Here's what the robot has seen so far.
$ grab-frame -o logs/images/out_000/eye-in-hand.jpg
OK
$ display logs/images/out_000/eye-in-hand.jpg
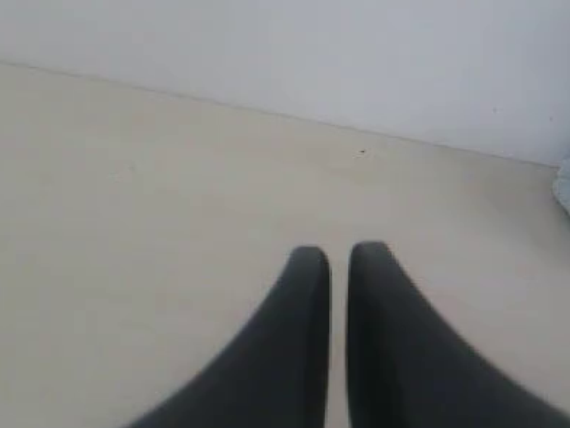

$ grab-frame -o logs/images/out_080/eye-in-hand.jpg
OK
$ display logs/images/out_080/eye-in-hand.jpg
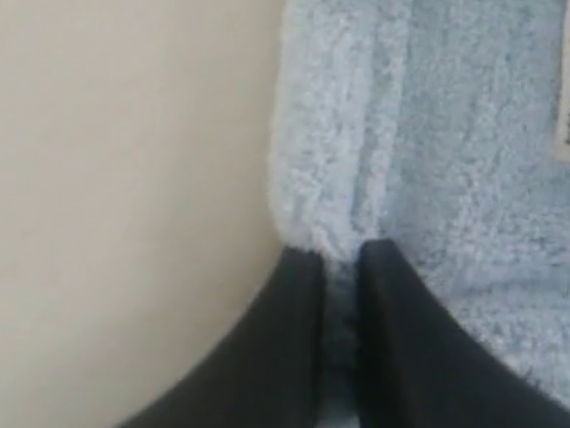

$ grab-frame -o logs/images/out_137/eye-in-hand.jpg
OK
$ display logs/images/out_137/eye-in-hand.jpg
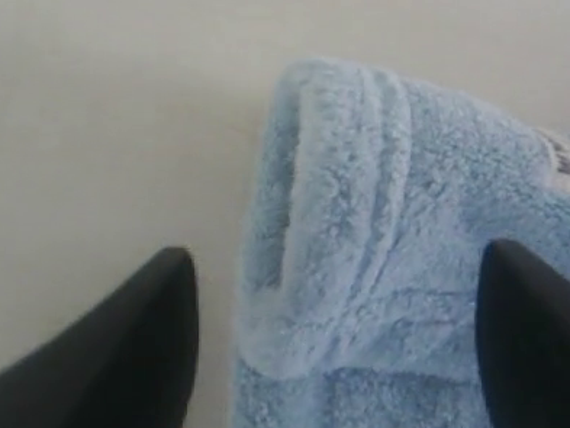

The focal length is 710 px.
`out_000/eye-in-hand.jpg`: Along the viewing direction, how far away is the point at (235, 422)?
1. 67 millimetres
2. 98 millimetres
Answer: 1. 67 millimetres
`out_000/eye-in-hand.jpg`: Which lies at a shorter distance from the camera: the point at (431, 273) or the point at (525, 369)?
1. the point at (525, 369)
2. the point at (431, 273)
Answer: 1. the point at (525, 369)
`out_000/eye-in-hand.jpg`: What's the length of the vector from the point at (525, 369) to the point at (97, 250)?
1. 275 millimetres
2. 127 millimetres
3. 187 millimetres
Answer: 1. 275 millimetres
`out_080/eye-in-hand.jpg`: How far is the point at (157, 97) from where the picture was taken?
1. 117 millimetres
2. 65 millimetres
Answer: 1. 117 millimetres
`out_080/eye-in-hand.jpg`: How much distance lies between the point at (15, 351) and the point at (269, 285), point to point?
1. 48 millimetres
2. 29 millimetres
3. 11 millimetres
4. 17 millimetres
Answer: 1. 48 millimetres
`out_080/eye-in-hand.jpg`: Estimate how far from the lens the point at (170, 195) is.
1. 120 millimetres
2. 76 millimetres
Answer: 1. 120 millimetres
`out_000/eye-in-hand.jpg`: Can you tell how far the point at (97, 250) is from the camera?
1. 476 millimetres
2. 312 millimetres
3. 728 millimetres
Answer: 1. 476 millimetres
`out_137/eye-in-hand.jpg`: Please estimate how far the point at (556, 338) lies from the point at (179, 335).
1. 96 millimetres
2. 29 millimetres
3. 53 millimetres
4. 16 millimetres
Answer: 3. 53 millimetres
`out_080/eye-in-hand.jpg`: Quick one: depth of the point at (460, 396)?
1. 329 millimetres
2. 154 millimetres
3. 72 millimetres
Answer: 3. 72 millimetres
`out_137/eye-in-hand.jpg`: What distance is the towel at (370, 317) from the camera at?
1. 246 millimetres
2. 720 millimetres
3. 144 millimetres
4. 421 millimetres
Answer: 3. 144 millimetres
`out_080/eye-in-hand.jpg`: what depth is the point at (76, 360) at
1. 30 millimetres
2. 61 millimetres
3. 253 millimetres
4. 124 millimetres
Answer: 4. 124 millimetres
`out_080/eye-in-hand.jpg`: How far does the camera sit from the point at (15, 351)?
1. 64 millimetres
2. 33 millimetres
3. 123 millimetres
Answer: 3. 123 millimetres
